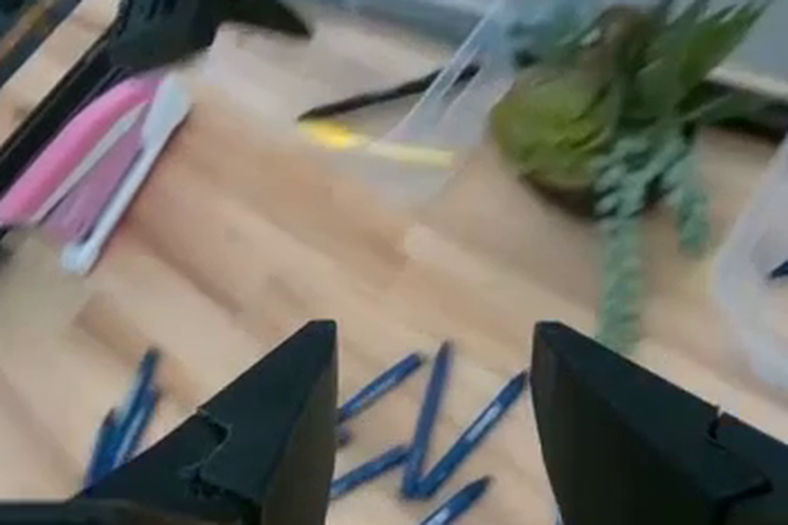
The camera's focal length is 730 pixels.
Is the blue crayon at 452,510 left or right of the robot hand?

right

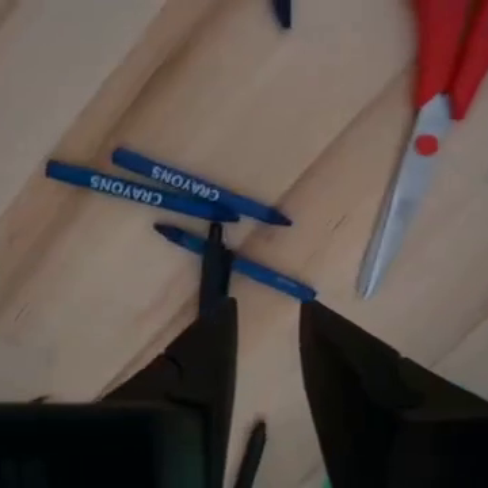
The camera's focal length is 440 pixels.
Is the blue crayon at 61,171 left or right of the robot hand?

left

